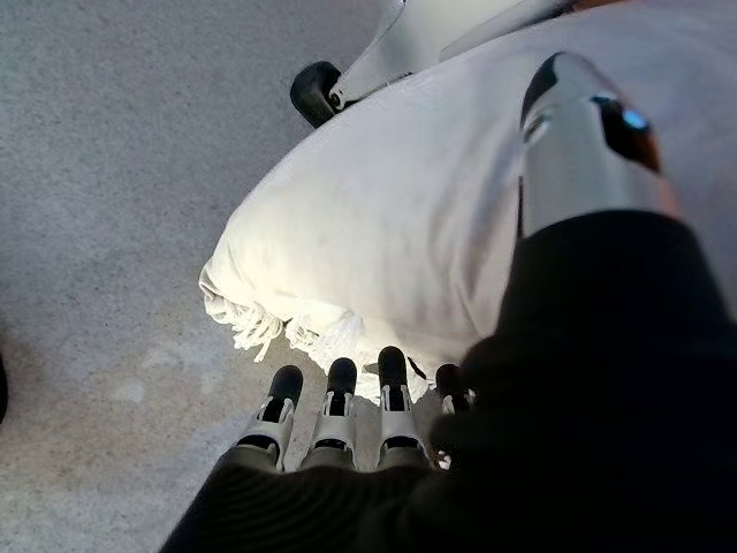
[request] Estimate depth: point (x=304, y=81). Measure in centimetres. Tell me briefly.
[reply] Estimated at 38.4 cm.
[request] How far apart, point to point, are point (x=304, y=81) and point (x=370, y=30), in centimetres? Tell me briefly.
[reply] Estimated: 16.5 cm.
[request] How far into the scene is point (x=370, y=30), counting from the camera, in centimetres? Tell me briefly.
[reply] Roughly 47.4 cm.
